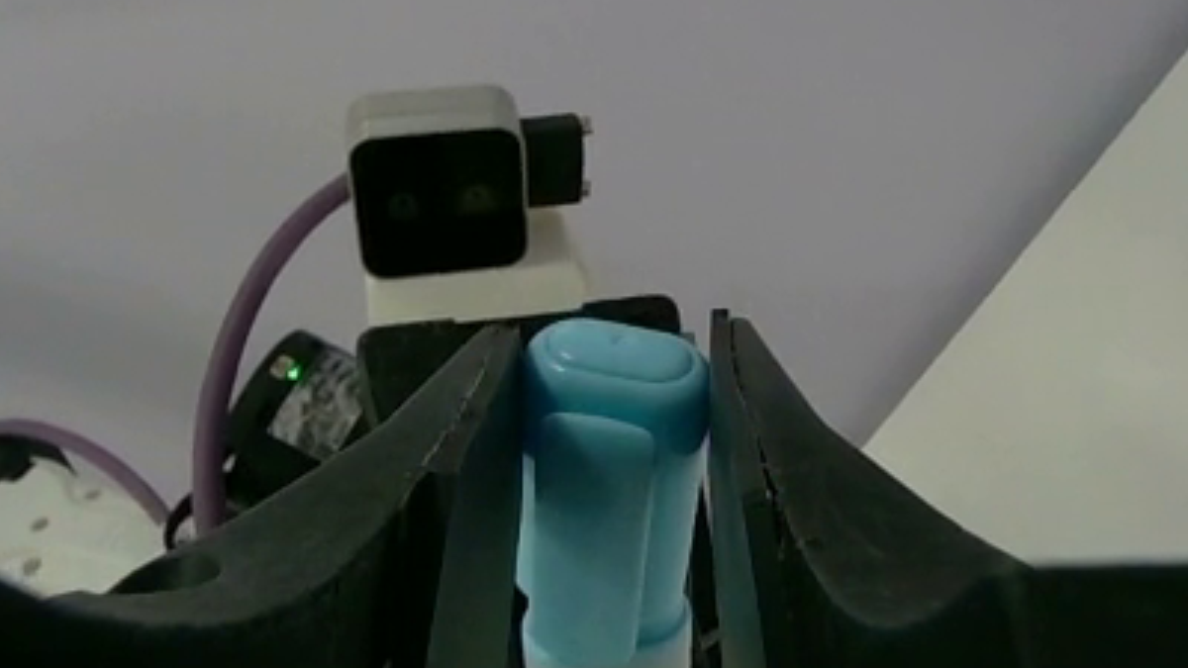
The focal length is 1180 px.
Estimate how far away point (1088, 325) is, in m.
0.59
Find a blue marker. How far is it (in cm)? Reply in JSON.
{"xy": [616, 396], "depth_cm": 13.4}
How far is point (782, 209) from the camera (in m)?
0.73
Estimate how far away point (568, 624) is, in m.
0.15
